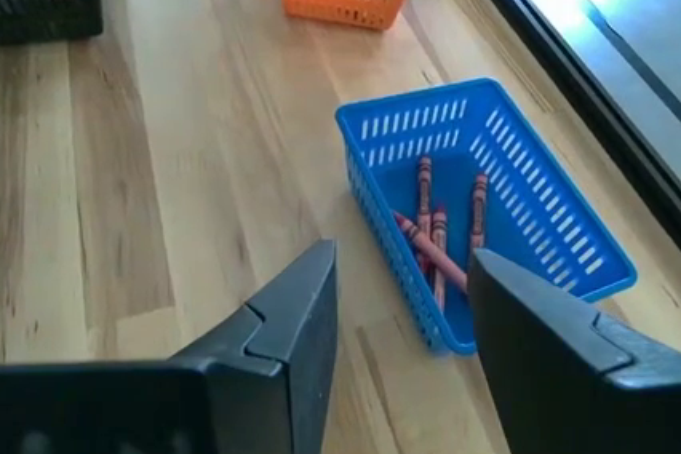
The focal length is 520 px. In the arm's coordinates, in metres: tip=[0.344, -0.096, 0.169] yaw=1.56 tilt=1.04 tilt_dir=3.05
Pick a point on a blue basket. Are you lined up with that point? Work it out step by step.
Blue basket: pixel (486, 194)
Going straight down, the gripper lands at: (338, 448)
Gap right in the picture ≈ 0.090 m
Gap up in the picture ≈ 0.155 m
Picture right, in the arm's axes = (cos(yaw), sin(yaw)) = (cos(1.56), sin(1.56)) = (0.011, 1.000)
Picture up, in the arm's axes = (-sin(yaw), cos(yaw)) = (-1.000, 0.011)
Move = gap right × picture right + gap up × picture up = 0.090 × (0.011, 1.000) + 0.155 × (-1.000, 0.011) = (-0.154, 0.092) m
Goal = tip + move = (0.344, -0.096) + (-0.154, 0.092) = (0.190, -0.004) m
Length of the move = √((-0.154)² + 0.092²) = 0.179 m
Lined up (within 0.02 m)? 0.179 ≥ 0.02, so no
